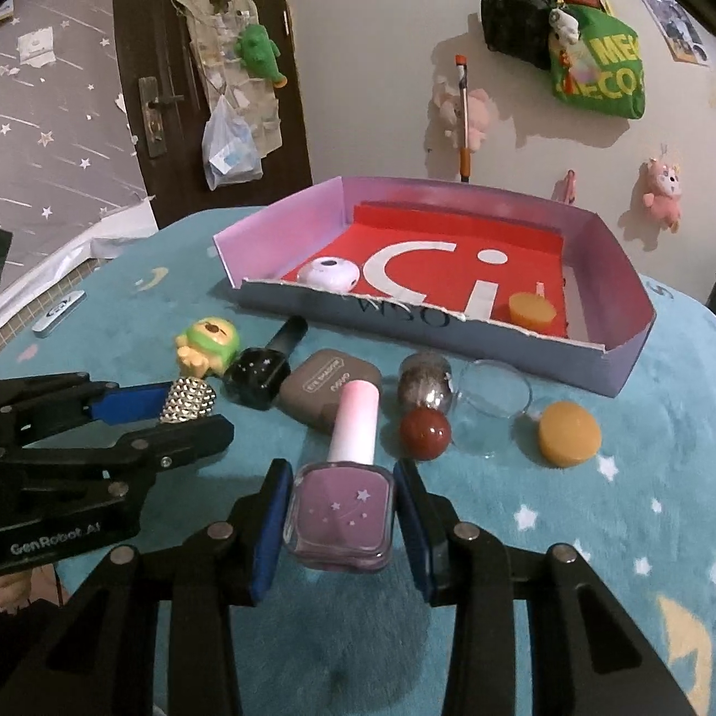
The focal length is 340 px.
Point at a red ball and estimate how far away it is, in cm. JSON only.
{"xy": [424, 431], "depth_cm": 15.2}
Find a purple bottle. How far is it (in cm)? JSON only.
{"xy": [338, 520], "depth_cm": 9.9}
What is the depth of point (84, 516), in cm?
6.9
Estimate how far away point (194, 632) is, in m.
0.044
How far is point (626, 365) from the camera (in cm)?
14.9
